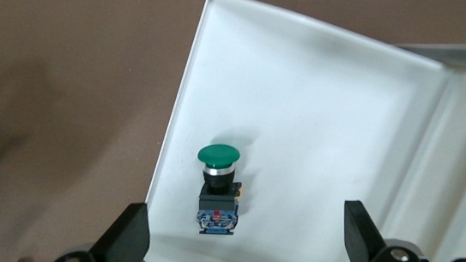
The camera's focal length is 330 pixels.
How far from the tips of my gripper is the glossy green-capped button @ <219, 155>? The glossy green-capped button @ <219, 155> is 14.3 centimeters away.
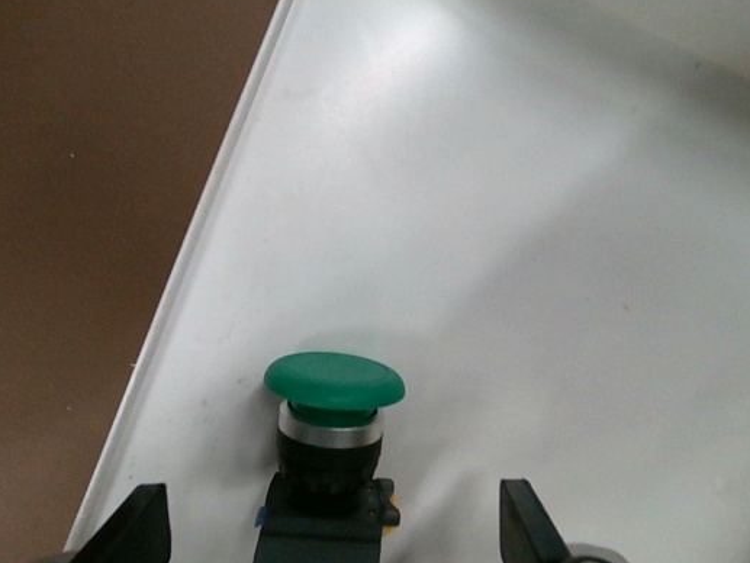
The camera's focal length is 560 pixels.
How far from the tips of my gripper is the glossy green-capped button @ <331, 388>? The glossy green-capped button @ <331, 388> is 3.8 centimeters away.
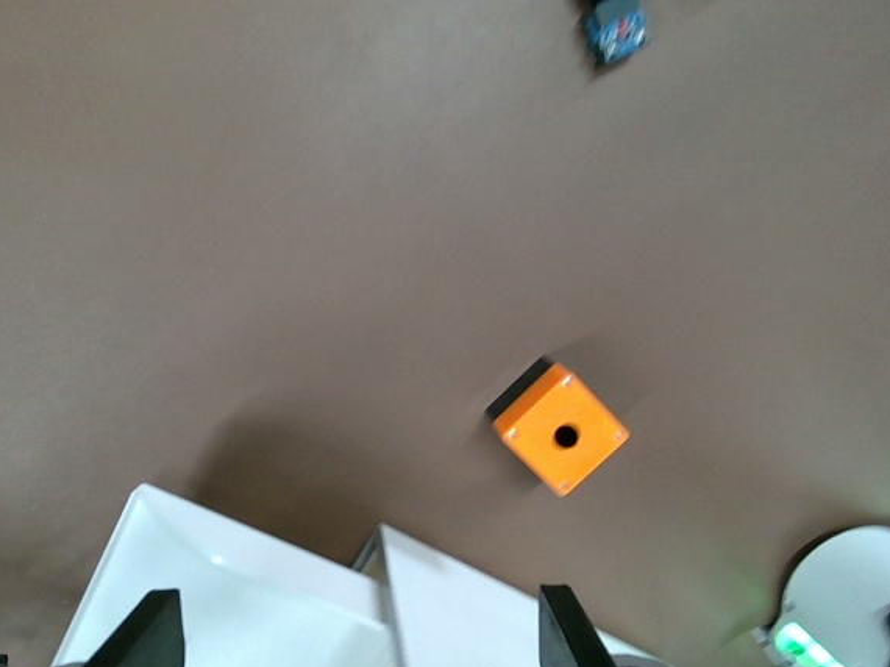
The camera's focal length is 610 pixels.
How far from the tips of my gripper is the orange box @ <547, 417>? The orange box @ <547, 417> is 33.5 centimeters away.
